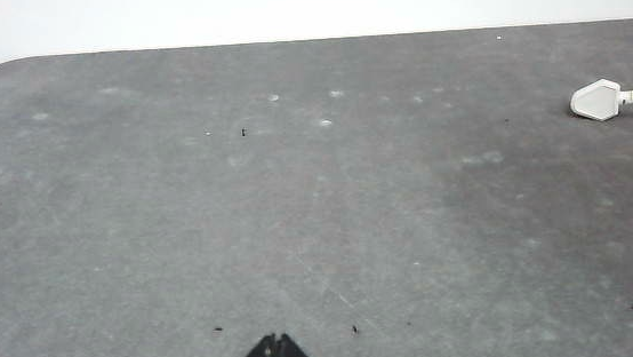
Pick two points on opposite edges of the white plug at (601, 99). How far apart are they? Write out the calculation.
Physical span ≈ 3.2 cm
Opposite edges: (593, 83), (610, 116)
Span in the image = √((610 - 593)² + (116 - 83)²) = 37 px
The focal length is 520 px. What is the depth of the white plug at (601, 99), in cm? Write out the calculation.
Distance from the camera = focal length × physical span / span in the image = 520 × 3.2 / 37 = 45.0 cm
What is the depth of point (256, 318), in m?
0.277
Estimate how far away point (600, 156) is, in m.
0.394
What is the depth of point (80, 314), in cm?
28.9
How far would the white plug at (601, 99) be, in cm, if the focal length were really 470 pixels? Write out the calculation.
Distance from the camera = focal length × physical span / span in the image = 470 × 3.2 / 37 = 40.6 cm
